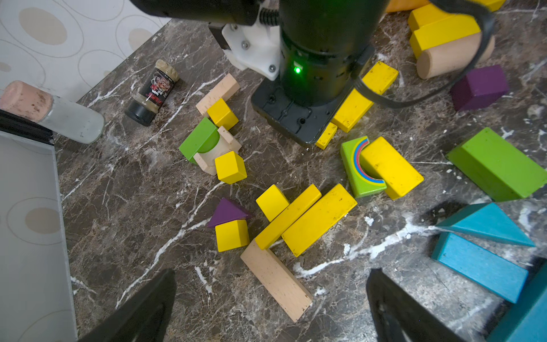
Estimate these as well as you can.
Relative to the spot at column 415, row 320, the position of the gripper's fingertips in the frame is higher.
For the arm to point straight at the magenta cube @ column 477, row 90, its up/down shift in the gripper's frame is 7 cm up.
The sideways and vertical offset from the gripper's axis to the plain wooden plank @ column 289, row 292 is 2 cm to the right and 12 cm down.
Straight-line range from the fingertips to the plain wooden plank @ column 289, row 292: 14 cm.
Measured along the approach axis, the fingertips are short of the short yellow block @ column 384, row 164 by 12 cm.
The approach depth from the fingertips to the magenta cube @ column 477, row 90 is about 14 cm.
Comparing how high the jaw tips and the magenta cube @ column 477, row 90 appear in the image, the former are lower.
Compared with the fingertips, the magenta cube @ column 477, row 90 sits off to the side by 21 cm to the right.
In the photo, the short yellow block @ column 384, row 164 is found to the right of the gripper.
